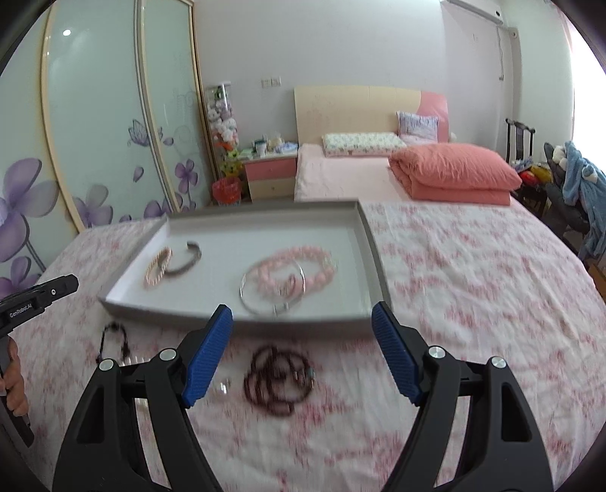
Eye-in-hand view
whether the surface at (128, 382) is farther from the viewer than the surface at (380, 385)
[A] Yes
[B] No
B
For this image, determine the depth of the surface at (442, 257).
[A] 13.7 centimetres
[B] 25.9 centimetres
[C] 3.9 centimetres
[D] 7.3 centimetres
B
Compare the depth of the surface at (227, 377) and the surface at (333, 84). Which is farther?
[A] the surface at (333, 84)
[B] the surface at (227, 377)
A
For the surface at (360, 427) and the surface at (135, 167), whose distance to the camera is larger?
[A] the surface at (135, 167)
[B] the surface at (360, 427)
A
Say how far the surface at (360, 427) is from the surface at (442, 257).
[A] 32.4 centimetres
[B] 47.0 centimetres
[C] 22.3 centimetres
C
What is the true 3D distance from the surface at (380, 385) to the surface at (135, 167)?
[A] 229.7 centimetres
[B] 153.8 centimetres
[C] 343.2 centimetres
B
